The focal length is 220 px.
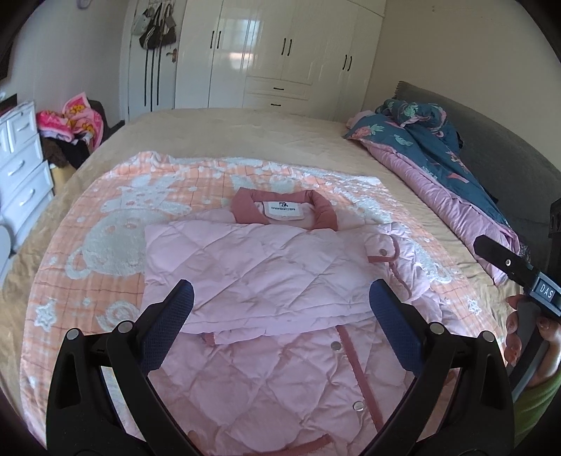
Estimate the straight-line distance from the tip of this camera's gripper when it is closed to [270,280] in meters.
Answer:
0.151

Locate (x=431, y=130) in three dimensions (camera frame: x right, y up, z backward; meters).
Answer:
(0.922, 0.571, -0.994)

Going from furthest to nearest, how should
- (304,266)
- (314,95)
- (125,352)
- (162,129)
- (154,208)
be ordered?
(314,95) > (162,129) > (154,208) > (304,266) > (125,352)

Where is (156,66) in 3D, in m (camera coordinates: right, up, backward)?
(-1.627, 2.065, -1.928)

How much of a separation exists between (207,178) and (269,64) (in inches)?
85.03

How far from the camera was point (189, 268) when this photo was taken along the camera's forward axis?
27.2 cm

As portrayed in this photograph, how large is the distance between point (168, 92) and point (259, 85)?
128.2 cm

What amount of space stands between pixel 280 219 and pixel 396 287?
0.891 feet

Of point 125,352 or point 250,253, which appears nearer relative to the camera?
point 125,352

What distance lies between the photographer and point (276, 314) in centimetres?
24.6

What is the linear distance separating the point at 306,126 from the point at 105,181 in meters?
1.219

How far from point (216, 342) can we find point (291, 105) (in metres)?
2.647

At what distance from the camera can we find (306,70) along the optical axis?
2.067 m

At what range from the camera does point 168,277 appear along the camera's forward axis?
10.17 inches

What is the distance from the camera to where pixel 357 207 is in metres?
0.598

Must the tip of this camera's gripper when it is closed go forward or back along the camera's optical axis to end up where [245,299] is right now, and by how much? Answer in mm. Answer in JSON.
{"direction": "forward", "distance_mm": 122}

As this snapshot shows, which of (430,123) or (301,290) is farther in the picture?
(430,123)

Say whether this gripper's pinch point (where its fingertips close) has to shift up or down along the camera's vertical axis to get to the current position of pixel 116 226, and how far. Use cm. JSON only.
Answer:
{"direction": "up", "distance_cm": 2.8}

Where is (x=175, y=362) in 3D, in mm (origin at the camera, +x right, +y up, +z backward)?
(-126, -167, -197)

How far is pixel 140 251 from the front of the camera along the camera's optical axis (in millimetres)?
342

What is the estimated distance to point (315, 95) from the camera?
2.305 m

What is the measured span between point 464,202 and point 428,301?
1.959 ft

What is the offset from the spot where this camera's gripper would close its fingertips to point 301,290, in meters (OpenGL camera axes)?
(0.028, -0.053, -0.143)

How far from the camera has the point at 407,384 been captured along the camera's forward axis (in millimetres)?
207

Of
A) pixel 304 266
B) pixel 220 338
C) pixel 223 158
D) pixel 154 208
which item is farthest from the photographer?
pixel 223 158

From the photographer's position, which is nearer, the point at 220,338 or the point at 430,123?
the point at 220,338

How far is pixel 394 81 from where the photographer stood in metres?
1.859
